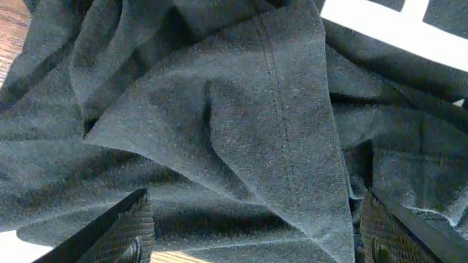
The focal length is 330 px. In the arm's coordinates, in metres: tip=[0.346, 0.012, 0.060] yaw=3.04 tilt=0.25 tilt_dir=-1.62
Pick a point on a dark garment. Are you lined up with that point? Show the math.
Dark garment: pixel (181, 93)
Spot straight below the gripper: (258, 154)
Offset right in the picture ≈ -0.030 m
Offset up in the picture ≈ 0.024 m
Picture right, in the arm's axes = (cos(yaw), sin(yaw)) = (cos(3.04), sin(3.04)) = (-0.995, 0.101)
Picture up, in the arm's axes = (-sin(yaw), cos(yaw)) = (-0.101, -0.995)
Move = offset right × picture right + offset up × picture up = -0.030 × (-0.995, 0.101) + 0.024 × (-0.101, -0.995) = (0.027, -0.027) m
New position = tip + move = (0.346, 0.012) + (0.027, -0.027) = (0.373, -0.015) m
Distance to move = √(0.027² + (-0.027)²) = 0.038 m
Lined up (within 0.02 m)? 0.038 ≥ 0.02, so no
